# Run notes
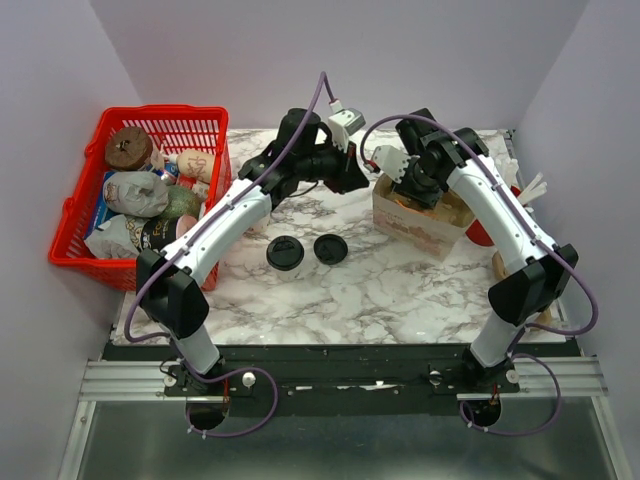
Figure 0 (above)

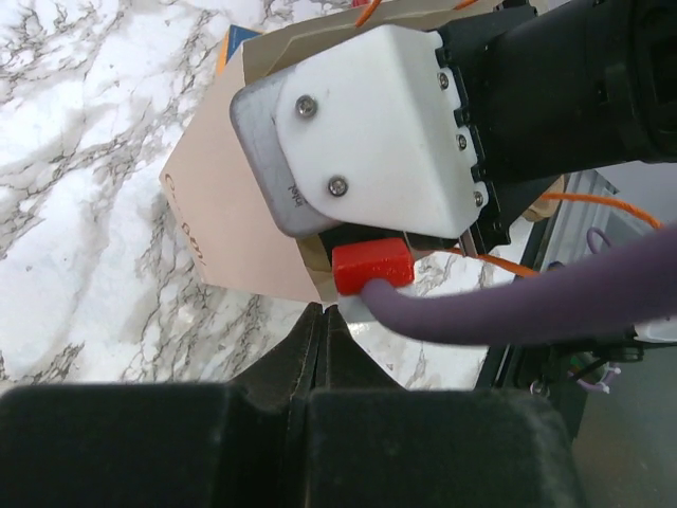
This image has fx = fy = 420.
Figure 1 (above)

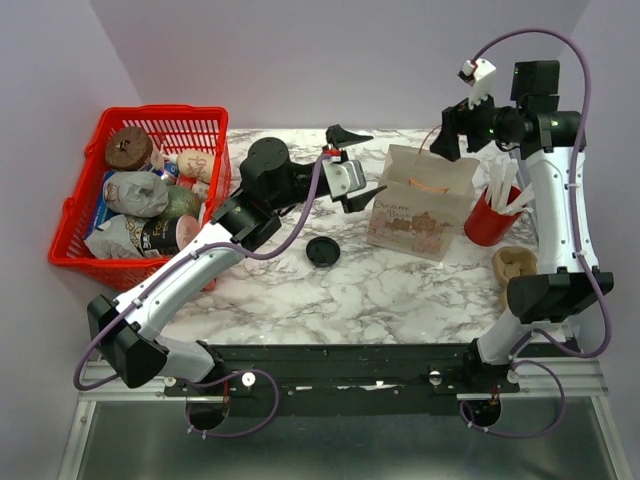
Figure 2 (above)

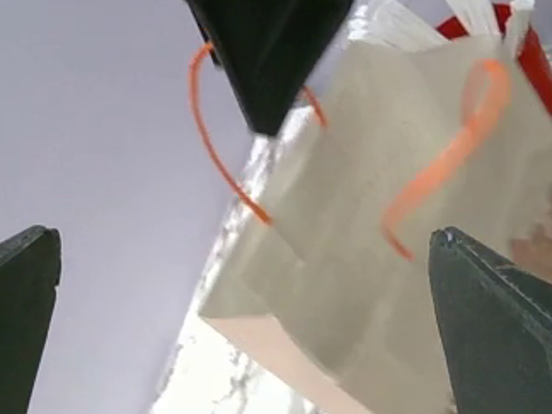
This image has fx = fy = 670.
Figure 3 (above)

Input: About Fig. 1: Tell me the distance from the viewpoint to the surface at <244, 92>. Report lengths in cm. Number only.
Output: 10.1
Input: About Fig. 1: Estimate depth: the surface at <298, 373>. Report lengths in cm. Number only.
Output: 8.4
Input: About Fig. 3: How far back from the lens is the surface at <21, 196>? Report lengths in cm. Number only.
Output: 65.6
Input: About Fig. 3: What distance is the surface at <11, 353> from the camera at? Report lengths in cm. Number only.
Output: 12.4
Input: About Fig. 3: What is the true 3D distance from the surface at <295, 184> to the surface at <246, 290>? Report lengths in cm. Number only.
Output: 7.1
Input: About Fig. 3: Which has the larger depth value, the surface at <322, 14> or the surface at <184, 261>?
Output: surface at <184, 261>
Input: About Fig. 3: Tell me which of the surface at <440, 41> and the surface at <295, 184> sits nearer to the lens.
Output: surface at <295, 184>
